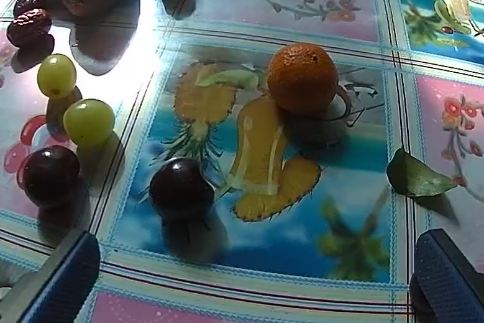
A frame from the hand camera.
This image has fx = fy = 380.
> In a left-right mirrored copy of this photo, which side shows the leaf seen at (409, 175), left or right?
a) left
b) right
a)
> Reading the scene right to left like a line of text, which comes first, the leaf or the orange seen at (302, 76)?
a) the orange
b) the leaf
b)
